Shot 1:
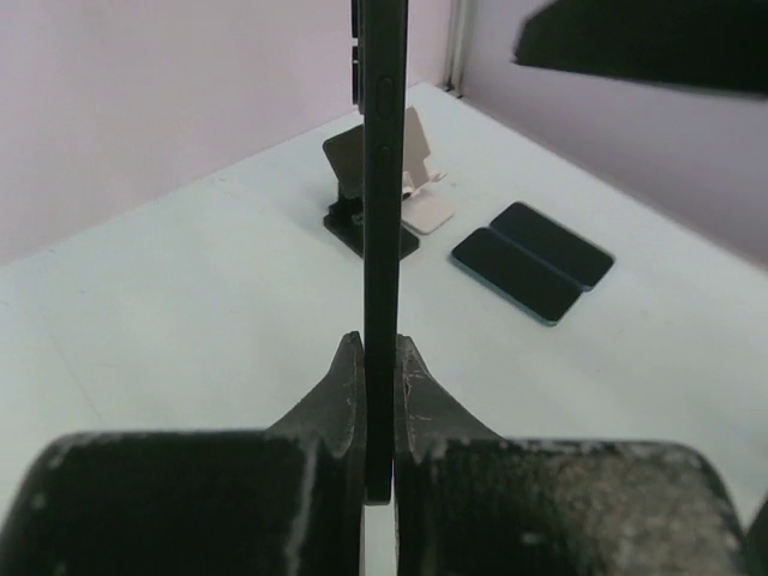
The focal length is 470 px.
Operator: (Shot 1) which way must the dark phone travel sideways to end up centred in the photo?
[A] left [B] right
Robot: [A]
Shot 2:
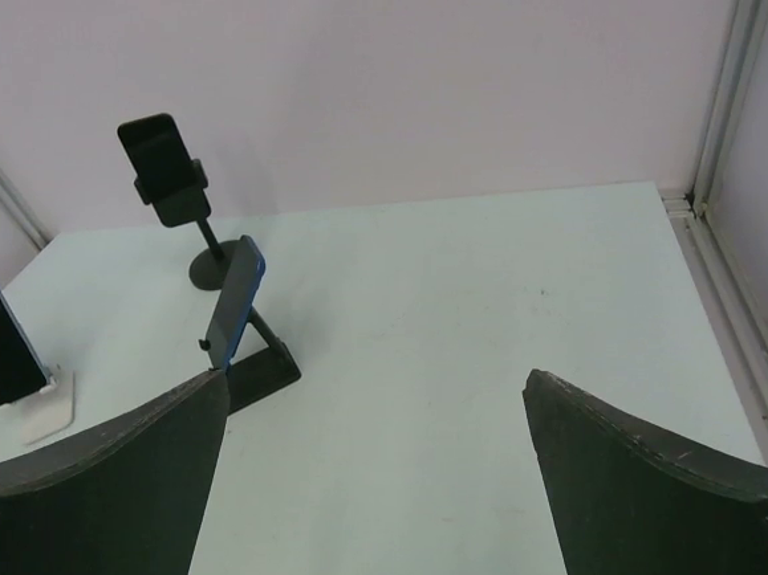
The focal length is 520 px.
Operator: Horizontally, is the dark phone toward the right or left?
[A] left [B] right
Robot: [A]
